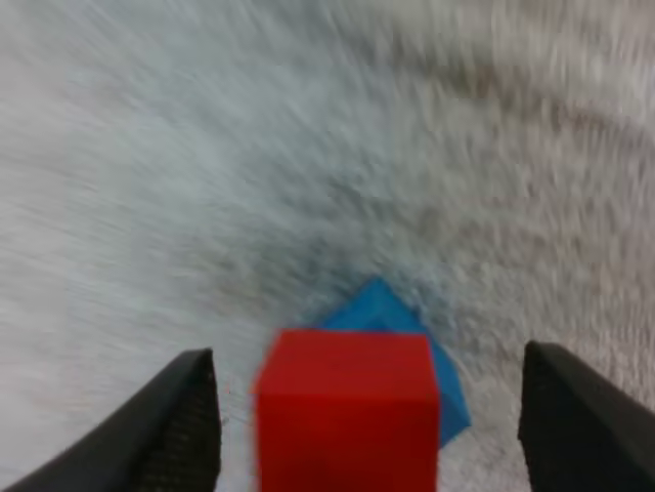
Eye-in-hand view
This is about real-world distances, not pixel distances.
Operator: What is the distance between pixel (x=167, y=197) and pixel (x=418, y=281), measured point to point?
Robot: ~8.1 centimetres
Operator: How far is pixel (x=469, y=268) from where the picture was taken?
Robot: ~19.3 centimetres
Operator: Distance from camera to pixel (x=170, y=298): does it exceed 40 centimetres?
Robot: no
